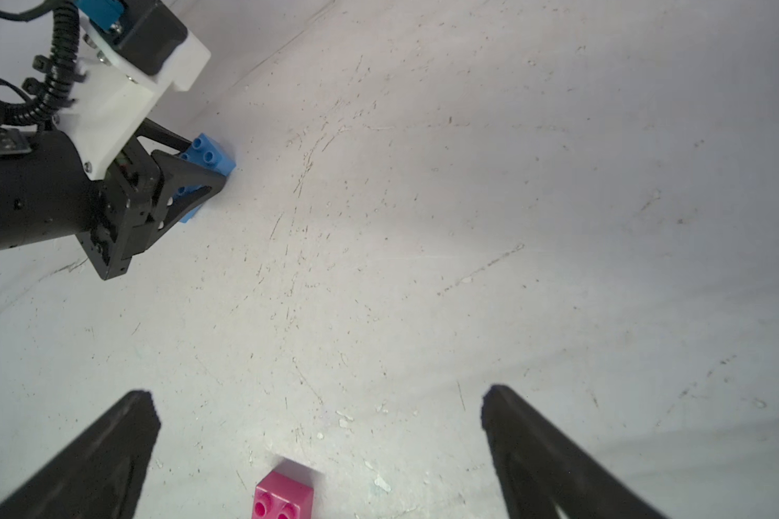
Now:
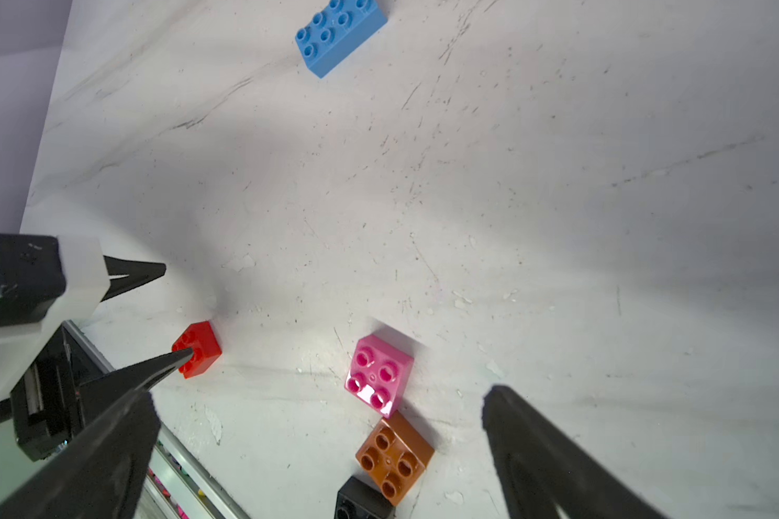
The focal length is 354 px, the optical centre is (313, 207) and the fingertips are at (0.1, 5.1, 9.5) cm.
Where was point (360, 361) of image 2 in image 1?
[259, 511]
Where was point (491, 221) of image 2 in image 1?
[356, 337]
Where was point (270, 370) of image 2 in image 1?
out of view
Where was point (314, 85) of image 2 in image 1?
[191, 221]
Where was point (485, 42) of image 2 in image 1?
[326, 177]
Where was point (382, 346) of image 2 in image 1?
[282, 484]
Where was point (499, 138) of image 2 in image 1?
[350, 260]
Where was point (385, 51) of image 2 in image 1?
[249, 187]
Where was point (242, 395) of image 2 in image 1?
out of view
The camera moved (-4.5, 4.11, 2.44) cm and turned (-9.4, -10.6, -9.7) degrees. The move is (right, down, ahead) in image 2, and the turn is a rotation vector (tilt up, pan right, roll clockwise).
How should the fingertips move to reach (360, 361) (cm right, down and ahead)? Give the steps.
Match in image 1: (259, 511)
Lens distortion: small
Without the rotation = (259, 511) rotated by (9.4, 10.6, 9.7) degrees = (288, 411)
Disparity in x = 288 - 360 = -72 px
Pixels from centre = 288 - 313 = -25 px
Depth = (focal length * move right - pixels from centre * move ahead) / disparity = (354 * (-4.5) - (-25) * 2.44) / (-72) = (-1593 - (-61)) / (-72) = -1532 / (-72) = 21.3 cm
Right of the camera ~ 2.8 cm
Down from the camera ~ 8.6 cm
Offset = (right, down, depth) - fingertips = (2.8, 8.6, 21.3) - (0.1, 5.1, 9.5) = (2.7, 3.5, 11.8) cm
Between the fingers? no
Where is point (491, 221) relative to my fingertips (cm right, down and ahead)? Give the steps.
Match in image 1: (356, 337)
Lens distortion: small
Without the rotation = (356, 337) rotated by (9.4, 10.6, 9.7) degrees = (403, 288)
Disparity in x = 403 - 491 = -88 px
Pixels from centre = 403 - 313 = 90 px
Depth = (focal length * move right - pixels from centre * move ahead) / disparity = (354 * (-4.5) - 90 * 2.44) / (-88) = (-1593 - 219.6) / (-88) = -1812.6 / (-88) = 20.6 cm
Right of the camera = (x - centre x) * depth / focal length = (491 - 313) * 20.6 / 354 = 10.4 cm
Down from the camera = (y - centre y) * depth / focal length = (221 - 207) * 20.6 / 354 = 0.8 cm
Offset = (right, down, depth) - fingertips = (10.4, 0.8, 20.6) - (0.1, 5.1, 9.5) = (10.3, -4.3, 11.1) cm
Between the fingers? no
